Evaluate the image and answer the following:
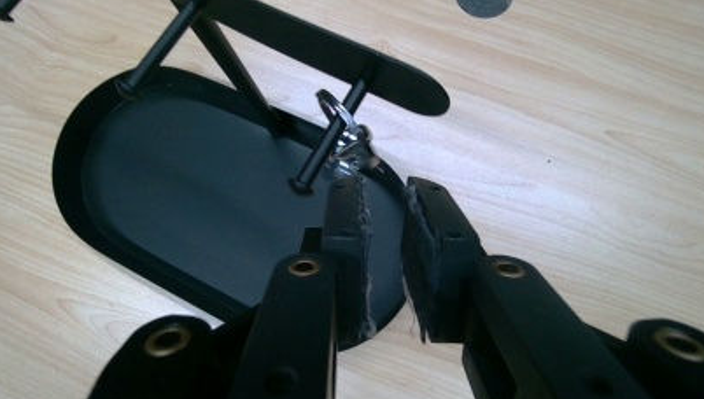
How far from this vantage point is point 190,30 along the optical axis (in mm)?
341

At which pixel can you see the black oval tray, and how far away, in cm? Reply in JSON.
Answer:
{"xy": [176, 196], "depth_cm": 31.0}

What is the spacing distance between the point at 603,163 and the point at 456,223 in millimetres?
273

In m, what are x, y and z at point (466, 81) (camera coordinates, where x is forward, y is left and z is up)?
(0.312, -0.095, 0.097)

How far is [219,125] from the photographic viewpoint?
0.318m

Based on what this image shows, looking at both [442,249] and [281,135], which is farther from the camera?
[281,135]

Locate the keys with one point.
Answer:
(345, 147)

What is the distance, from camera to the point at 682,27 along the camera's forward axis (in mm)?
307

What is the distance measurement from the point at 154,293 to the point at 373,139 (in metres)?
0.212

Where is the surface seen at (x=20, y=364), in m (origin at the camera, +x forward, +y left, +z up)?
(0.297, 0.258, -0.129)

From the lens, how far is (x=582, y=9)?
0.316 meters

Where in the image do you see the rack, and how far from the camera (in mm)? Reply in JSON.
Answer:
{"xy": [333, 51], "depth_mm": 112}

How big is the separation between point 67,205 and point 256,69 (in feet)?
0.625

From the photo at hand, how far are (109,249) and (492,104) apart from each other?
331mm

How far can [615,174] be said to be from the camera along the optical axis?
0.289m

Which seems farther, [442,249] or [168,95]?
[168,95]

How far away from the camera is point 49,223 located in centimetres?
31.7

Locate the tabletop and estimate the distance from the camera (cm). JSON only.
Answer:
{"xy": [598, 153], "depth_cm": 29.3}

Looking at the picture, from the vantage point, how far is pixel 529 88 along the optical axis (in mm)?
306

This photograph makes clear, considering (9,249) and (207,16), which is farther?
(9,249)

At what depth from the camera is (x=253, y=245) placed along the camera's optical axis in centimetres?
29.7
